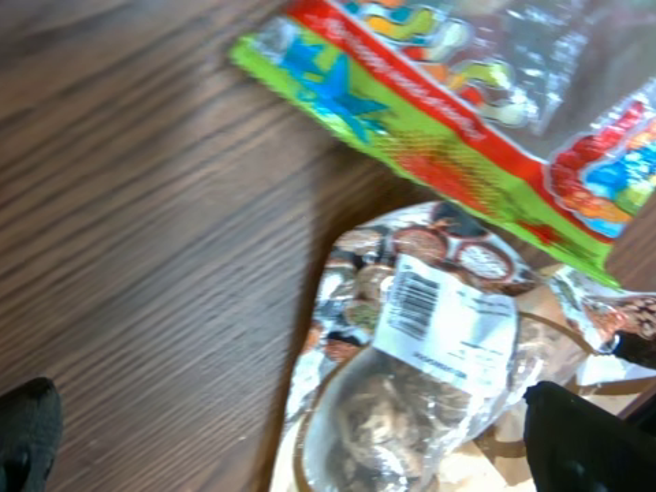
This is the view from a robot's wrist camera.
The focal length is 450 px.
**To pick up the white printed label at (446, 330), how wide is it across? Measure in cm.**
4.8

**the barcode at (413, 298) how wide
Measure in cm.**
1.5

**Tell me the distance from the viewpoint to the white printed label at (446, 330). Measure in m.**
0.159

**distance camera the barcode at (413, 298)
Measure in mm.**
161

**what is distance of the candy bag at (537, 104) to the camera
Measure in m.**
0.114

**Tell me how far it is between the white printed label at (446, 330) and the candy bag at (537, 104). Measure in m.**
0.080

